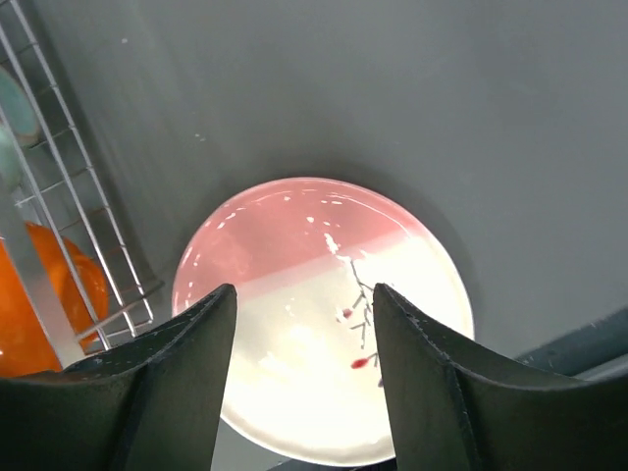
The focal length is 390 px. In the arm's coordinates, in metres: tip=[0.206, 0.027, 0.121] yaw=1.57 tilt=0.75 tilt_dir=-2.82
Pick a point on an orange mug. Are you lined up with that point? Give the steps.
Orange mug: pixel (26, 353)
Going straight down, the gripper lands at: (353, 243)
Error right in the picture ≈ -0.151 m
Error up in the picture ≈ -0.049 m
Picture right, in the arm's axes = (cos(yaw), sin(yaw)) = (cos(1.57), sin(1.57)) = (0.001, 1.000)
Picture up, in the arm's axes = (-sin(yaw), cos(yaw)) = (-1.000, 0.001)
Move = error right × picture right + error up × picture up = -0.151 × (0.001, 1.000) + (-0.049) × (-1.000, 0.001) = (0.049, -0.151) m
Target = tip + move = (0.206, 0.027) + (0.049, -0.151) = (0.255, -0.124) m
Length of the move = √(0.049² + (-0.151)²) = 0.159 m
Lined up (within 0.02 m)? 0.159 ≥ 0.02, so no
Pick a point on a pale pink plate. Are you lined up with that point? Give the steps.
Pale pink plate: pixel (304, 245)
Going straight down, the gripper lands at: (353, 243)
Error right in the picture ≈ -0.033 m
Error up in the picture ≈ -0.004 m
Picture right, in the arm's axes = (cos(yaw), sin(yaw)) = (cos(1.57), sin(1.57)) = (0.001, 1.000)
Picture up, in the arm's axes = (-sin(yaw), cos(yaw)) = (-1.000, 0.001)
Move = error right × picture right + error up × picture up = -0.033 × (0.001, 1.000) + (-0.004) × (-1.000, 0.001) = (0.004, -0.033) m
Target = tip + move = (0.206, 0.027) + (0.004, -0.033) = (0.210, -0.006) m
Length of the move = √(0.004² + (-0.033)²) = 0.033 m
Lined up (within 0.02 m)? 0.033 ≥ 0.02, so no
